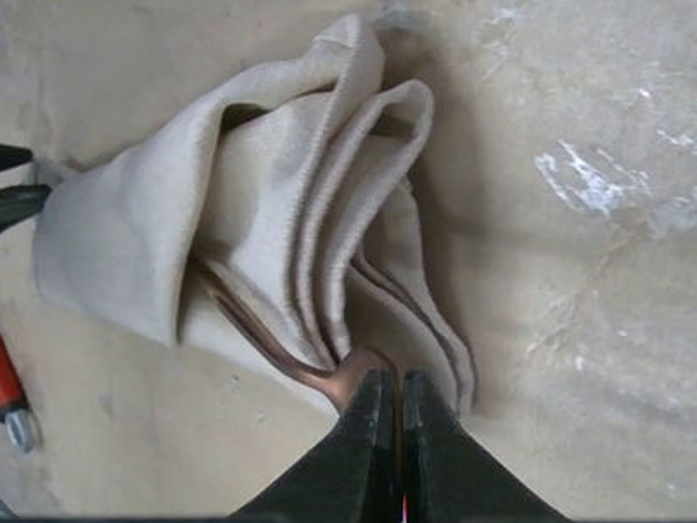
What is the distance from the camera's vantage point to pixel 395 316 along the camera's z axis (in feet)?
0.699

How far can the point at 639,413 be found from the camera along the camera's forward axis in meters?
0.184

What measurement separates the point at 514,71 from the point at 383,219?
5.4 cm

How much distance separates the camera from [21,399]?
1.717 ft

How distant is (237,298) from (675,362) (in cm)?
12.9

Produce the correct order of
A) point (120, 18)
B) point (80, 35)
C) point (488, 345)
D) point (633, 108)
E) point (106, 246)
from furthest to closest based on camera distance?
point (80, 35) > point (120, 18) > point (106, 246) > point (488, 345) > point (633, 108)

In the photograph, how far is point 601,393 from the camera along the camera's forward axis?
0.192 m

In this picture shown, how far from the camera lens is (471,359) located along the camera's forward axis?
22.0 centimetres

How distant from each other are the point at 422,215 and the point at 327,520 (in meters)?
0.158

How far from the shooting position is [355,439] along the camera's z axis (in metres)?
0.103

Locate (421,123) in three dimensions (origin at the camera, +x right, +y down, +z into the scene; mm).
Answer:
(20, -37, 205)

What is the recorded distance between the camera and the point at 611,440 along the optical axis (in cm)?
19.2

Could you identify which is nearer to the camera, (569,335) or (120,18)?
(569,335)

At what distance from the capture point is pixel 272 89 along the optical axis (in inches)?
9.01

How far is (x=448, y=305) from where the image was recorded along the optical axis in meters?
0.225

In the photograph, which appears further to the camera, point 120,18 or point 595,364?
point 120,18

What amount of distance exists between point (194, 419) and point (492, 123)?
0.221 metres

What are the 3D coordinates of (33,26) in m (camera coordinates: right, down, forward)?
(-0.155, -0.116, 0.392)

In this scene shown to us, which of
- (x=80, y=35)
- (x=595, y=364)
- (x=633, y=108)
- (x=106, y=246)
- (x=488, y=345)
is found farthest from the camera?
(x=80, y=35)

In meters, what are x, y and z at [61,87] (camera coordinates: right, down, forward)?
(-0.139, -0.084, 0.383)

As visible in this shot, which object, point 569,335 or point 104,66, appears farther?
point 104,66

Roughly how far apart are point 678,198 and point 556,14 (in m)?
0.053

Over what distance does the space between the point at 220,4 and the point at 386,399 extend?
7.78 inches
